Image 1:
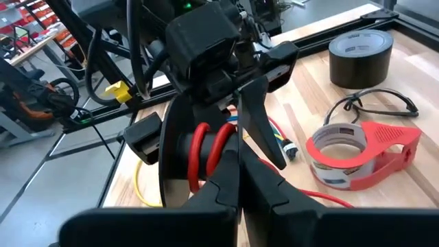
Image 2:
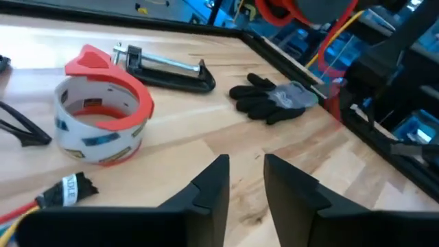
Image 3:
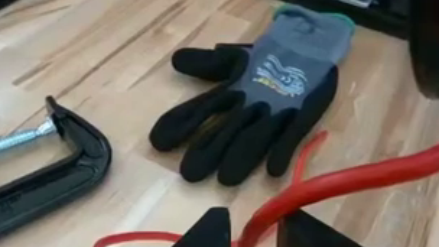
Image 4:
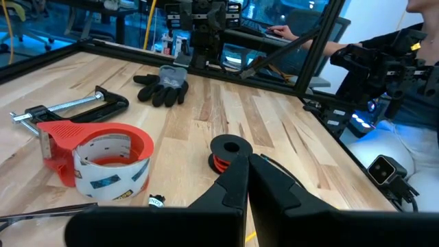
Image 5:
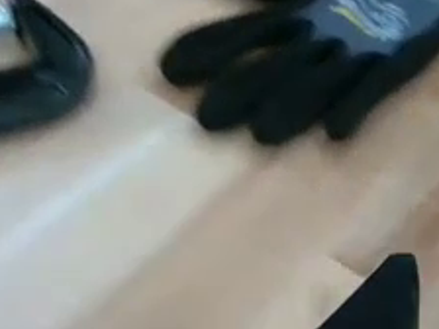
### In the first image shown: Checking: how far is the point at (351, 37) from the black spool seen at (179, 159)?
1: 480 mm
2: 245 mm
1

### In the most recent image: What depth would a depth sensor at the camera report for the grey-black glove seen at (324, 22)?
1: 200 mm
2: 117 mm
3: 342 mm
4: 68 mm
3

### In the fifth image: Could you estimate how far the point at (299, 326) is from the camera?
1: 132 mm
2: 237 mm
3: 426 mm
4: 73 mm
2

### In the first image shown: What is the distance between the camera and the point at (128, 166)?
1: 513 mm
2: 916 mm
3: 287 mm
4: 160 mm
1

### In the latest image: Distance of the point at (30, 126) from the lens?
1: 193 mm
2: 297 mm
2

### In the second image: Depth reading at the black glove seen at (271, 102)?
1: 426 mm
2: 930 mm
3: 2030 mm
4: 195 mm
1

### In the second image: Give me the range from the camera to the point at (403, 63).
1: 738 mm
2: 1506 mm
1

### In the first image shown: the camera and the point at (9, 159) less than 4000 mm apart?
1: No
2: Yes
2

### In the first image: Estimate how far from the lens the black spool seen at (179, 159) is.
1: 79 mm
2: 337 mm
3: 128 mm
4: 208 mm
3

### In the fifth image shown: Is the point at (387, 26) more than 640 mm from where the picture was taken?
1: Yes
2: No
2

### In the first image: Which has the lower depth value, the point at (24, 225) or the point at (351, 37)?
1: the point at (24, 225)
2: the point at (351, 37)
2

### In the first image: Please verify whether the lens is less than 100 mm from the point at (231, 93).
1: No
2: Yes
1

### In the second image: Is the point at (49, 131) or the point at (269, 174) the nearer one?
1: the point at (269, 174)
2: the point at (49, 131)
1

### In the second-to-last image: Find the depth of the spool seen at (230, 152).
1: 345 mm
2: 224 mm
1

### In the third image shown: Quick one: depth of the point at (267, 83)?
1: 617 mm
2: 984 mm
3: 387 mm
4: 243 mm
3

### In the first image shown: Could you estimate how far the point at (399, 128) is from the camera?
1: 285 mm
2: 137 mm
1

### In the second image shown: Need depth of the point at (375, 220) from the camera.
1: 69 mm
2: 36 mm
2

